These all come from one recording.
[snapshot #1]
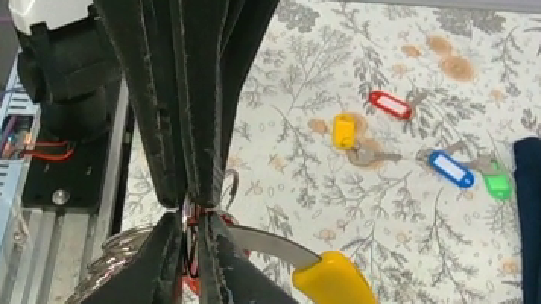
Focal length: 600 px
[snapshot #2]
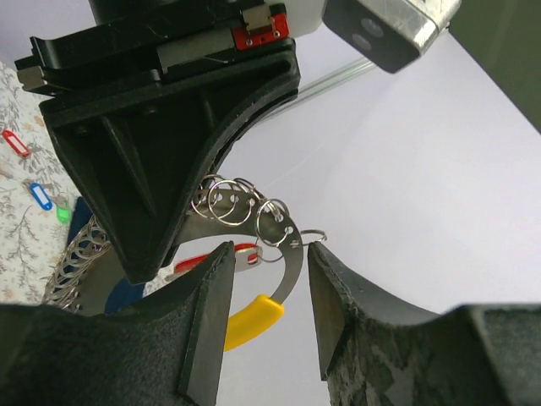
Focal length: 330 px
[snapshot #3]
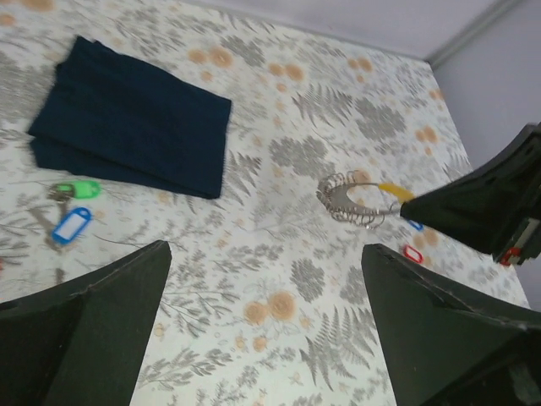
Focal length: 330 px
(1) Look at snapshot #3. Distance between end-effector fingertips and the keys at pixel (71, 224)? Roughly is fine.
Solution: about 31 cm
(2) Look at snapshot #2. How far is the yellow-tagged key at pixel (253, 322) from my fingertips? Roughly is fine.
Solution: about 5 cm
